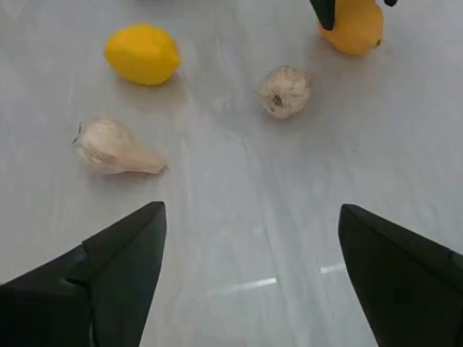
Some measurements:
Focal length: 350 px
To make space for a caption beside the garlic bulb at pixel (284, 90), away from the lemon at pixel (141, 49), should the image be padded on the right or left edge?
Right
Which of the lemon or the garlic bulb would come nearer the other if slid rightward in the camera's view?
The lemon
